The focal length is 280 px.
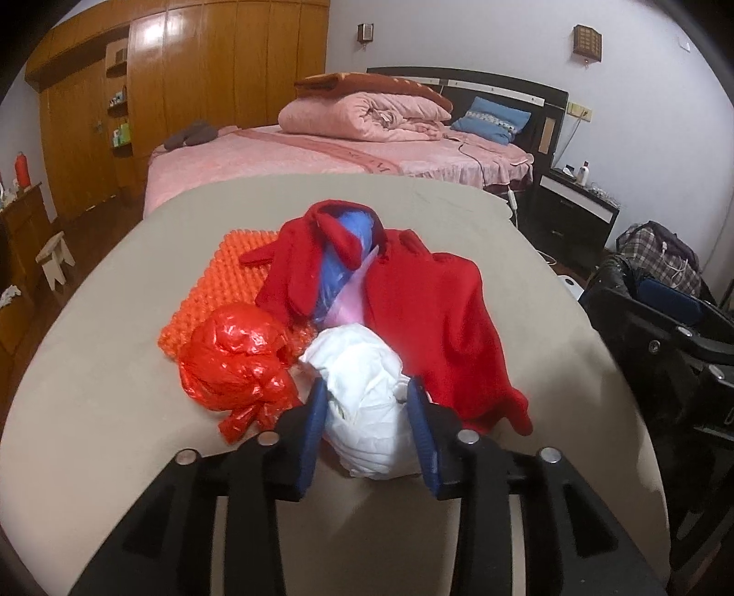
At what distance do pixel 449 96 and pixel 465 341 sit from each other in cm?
229.6

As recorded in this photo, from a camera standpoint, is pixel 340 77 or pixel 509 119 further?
pixel 509 119

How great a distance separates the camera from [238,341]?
11.3 centimetres

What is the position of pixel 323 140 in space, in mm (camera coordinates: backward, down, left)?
(-1024, -731, 182)

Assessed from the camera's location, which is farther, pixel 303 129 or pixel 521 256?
pixel 303 129

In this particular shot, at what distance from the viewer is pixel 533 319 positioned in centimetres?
20.7

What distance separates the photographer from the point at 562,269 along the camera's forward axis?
1260 mm

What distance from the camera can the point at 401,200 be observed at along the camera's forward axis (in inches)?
14.23

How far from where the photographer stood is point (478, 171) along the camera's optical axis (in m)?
1.047

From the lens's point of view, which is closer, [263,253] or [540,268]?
[263,253]

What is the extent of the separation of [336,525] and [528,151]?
2.007 metres

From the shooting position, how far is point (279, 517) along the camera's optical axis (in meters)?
0.096

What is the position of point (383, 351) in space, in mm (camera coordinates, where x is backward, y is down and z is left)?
(-131, 19, -8)

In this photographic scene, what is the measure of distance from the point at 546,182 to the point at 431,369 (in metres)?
1.602

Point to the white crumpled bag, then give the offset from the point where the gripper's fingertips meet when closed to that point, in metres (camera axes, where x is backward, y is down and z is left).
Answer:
(367, 404), offset (0.021, 0.002, -0.001)

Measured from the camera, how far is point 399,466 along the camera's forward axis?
9.9 cm

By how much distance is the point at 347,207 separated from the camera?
7.20 inches

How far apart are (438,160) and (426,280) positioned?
38.64 inches
